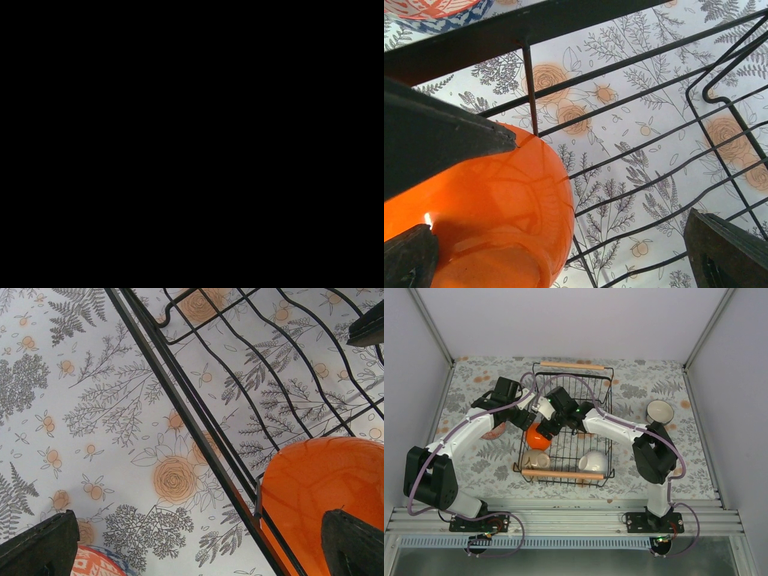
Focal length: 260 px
Pointing the fingers straight at the orange bowl at (480, 210) calls for a shift of 31 mm to the left and 6 mm up.
The orange bowl at (480, 210) sits 100 mm from the camera.
